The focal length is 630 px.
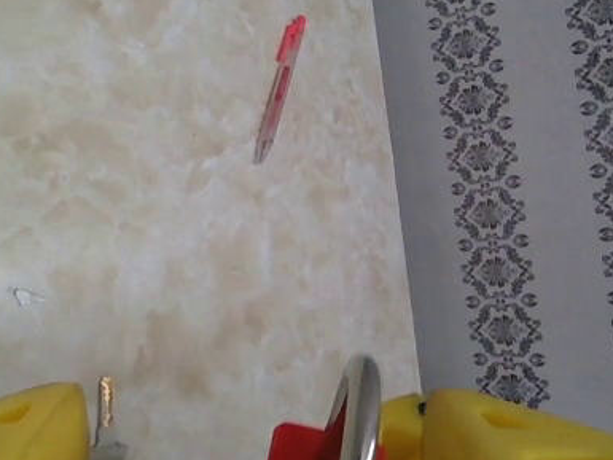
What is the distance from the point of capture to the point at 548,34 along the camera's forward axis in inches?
24.41

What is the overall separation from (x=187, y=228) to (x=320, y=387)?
0.18 m

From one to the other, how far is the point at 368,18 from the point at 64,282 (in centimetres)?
45.1

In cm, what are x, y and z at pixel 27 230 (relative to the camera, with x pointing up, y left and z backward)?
(0.0, 12.4, -26.9)

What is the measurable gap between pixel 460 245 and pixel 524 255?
0.06m

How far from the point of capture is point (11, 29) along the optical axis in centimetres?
26.8

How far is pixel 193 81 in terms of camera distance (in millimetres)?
377

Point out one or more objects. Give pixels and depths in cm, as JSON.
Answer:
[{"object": "small silver key", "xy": [105, 443], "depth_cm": 29.7}]

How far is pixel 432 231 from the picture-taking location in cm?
69.0

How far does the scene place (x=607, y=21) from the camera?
59.4 centimetres

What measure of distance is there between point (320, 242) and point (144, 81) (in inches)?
8.19

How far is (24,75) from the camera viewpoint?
27.2cm

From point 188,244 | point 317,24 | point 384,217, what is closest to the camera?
point 188,244

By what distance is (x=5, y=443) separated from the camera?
6.9 cm

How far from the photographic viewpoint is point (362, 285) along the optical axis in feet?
1.81

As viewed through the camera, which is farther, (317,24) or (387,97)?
(387,97)

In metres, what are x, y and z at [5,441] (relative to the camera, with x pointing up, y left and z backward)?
(-0.024, 0.034, -0.070)

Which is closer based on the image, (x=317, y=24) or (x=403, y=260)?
(x=317, y=24)
